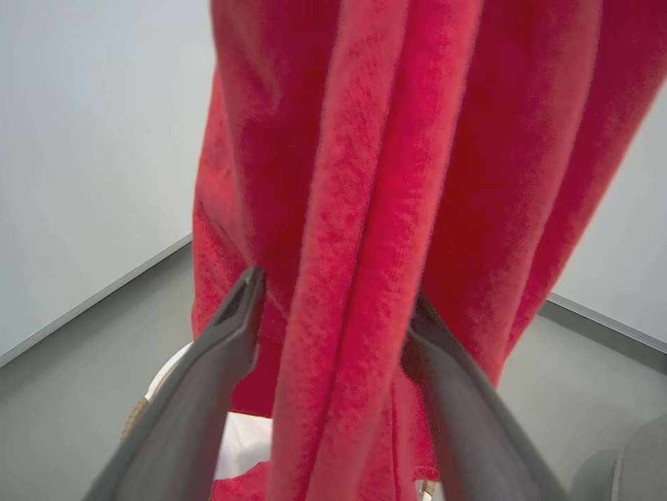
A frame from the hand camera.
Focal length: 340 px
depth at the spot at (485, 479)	56 millimeters
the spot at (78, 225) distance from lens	474 millimeters
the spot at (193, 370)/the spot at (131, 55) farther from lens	the spot at (131, 55)
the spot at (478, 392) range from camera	69 millimeters
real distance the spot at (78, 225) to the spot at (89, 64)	222 millimeters
